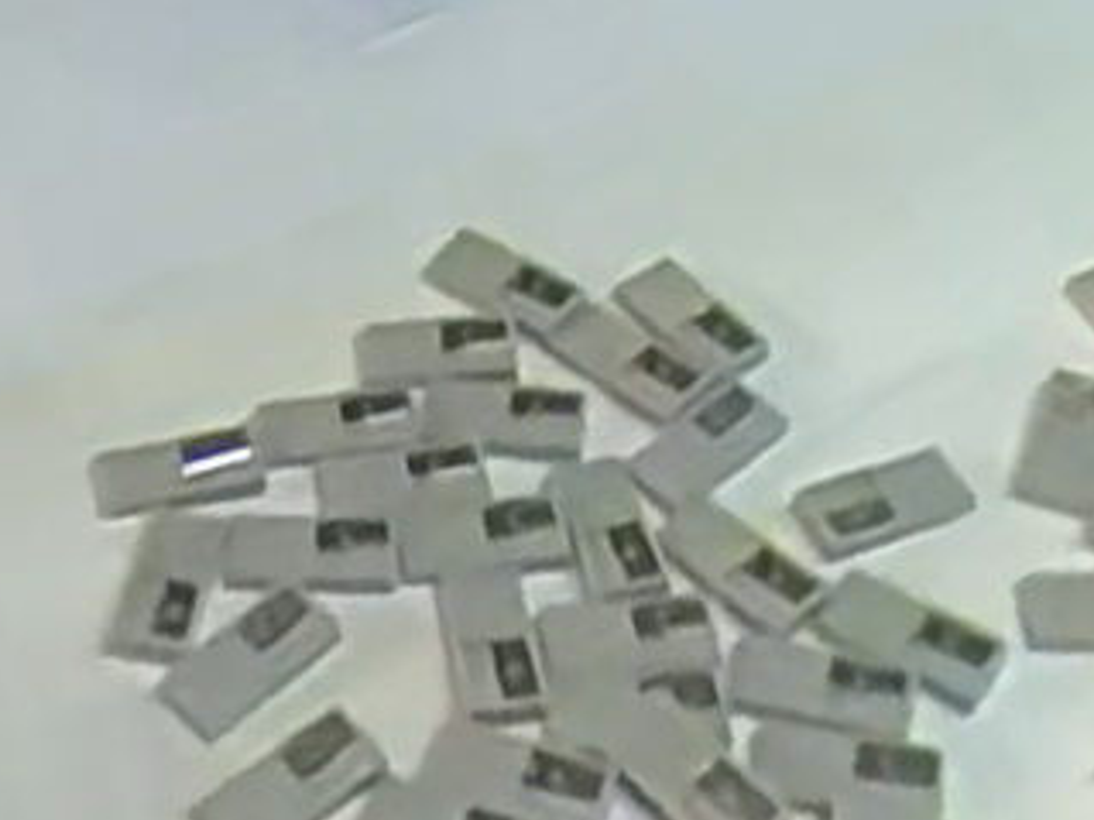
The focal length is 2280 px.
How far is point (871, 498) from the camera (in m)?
0.380
